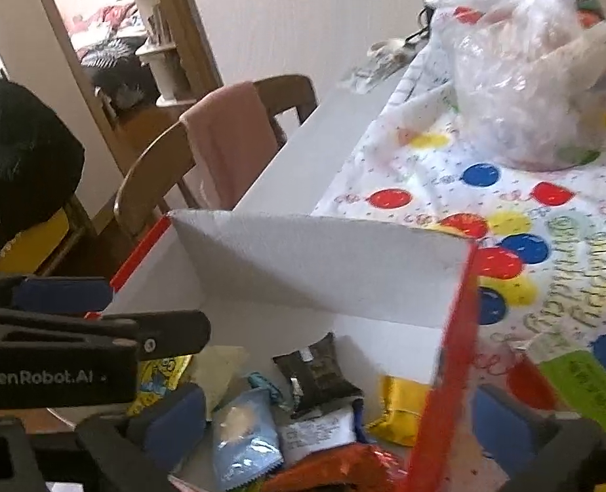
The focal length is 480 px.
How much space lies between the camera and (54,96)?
1.84 meters

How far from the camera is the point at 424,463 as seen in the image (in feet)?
0.80

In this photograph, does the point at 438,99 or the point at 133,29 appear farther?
the point at 133,29

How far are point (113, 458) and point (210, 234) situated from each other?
14.75 inches

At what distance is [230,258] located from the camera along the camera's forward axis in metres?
0.45

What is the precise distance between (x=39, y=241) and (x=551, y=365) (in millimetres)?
1877

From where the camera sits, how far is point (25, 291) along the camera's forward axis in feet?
0.70

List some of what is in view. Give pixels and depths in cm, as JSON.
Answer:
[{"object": "orange-red foil packet", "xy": [334, 479], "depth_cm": 24.9}, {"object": "light blue packet", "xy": [243, 437], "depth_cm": 33.8}, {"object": "small white printed packet", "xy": [319, 434], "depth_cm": 33.8}]

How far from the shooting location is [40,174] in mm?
1647

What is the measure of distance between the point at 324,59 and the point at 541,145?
2.423 feet

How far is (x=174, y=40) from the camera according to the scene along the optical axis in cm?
267.8

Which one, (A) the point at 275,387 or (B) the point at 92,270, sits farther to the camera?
(B) the point at 92,270

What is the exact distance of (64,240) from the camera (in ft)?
6.23

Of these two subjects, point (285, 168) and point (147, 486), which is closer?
point (147, 486)

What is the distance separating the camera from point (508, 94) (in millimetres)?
475

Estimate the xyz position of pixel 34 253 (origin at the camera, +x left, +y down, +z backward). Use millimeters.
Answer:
(1062, 17, -1724)

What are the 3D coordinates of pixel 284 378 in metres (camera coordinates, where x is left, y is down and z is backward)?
(0.017, 0.111, -0.403)

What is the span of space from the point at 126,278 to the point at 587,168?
1.660ft
